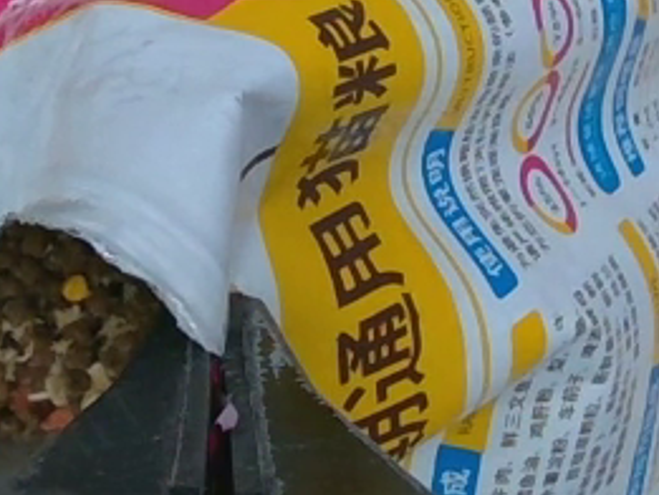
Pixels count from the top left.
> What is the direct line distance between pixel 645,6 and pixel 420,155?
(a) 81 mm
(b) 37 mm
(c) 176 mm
(a)
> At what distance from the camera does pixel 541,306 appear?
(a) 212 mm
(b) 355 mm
(a)
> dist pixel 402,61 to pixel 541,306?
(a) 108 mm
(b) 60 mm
(b)
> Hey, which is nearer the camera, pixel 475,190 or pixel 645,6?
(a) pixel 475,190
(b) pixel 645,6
(a)
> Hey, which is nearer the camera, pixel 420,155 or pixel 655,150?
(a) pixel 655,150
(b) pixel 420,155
(b)
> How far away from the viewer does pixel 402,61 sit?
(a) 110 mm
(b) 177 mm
(b)
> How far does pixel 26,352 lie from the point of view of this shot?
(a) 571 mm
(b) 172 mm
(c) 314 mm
(c)
